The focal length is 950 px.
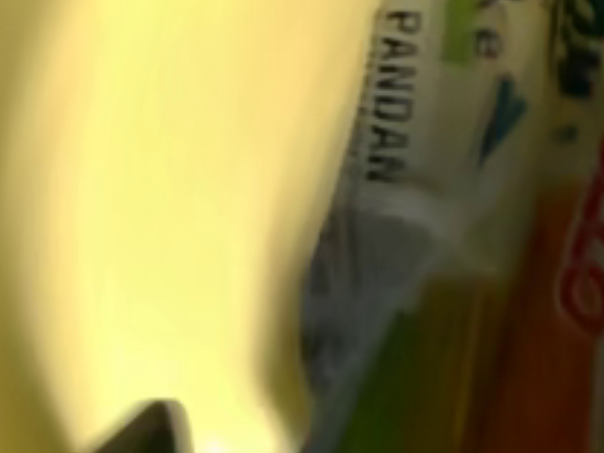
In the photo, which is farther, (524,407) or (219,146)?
(219,146)

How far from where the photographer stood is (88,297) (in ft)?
0.395

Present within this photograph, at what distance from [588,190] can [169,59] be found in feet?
0.185

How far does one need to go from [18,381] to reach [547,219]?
0.067 meters

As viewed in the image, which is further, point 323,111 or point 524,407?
point 323,111

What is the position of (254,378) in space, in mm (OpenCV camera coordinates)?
(-5, 19, 121)

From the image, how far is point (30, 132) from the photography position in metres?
0.116

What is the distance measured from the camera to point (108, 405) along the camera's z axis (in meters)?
0.122

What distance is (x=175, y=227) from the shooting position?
12.0 cm

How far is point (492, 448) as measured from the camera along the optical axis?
0.277 ft

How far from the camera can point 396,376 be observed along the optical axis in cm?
8.4

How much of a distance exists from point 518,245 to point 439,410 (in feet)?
0.053

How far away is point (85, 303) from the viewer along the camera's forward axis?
0.120m

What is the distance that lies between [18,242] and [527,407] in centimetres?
6.5

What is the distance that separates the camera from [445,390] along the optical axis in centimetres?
8.4

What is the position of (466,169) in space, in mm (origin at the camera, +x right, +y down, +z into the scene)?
(15, -5, 85)

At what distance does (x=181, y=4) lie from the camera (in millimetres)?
115

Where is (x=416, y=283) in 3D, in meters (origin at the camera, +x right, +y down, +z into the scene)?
(0.011, 0.005, 0.085)

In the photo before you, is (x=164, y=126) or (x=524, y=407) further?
(x=164, y=126)

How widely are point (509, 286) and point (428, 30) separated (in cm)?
2.5

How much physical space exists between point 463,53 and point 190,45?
0.042 meters
